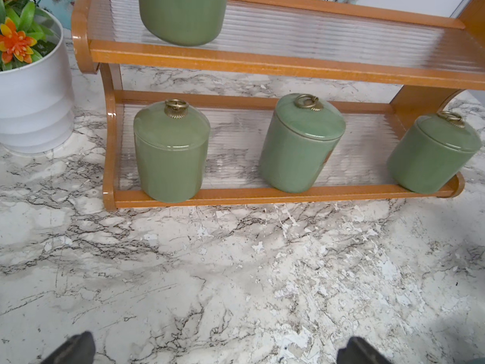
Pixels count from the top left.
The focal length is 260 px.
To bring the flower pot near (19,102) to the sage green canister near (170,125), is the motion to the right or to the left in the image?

Right.

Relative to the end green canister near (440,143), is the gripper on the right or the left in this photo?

Left.

